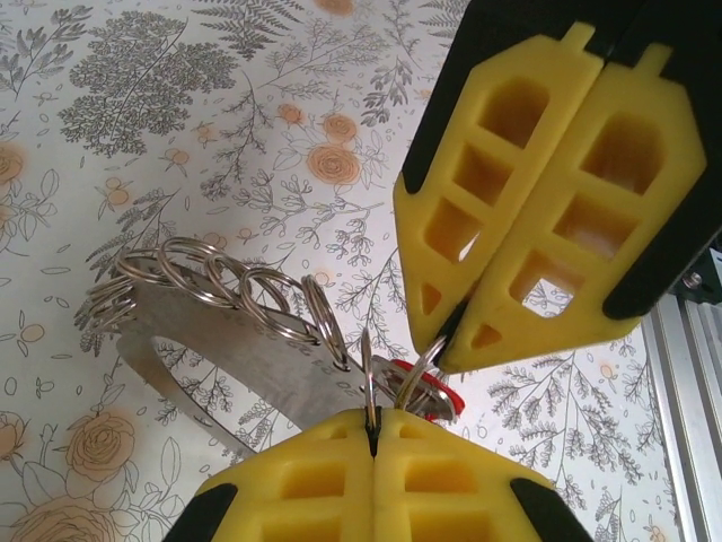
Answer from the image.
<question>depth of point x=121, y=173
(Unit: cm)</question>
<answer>26.8</answer>
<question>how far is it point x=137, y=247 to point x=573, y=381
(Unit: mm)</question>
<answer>280</answer>
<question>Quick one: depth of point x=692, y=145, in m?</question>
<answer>0.060</answer>
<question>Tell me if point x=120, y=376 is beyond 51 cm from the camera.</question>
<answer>nope</answer>
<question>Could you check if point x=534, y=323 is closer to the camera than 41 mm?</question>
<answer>nope</answer>
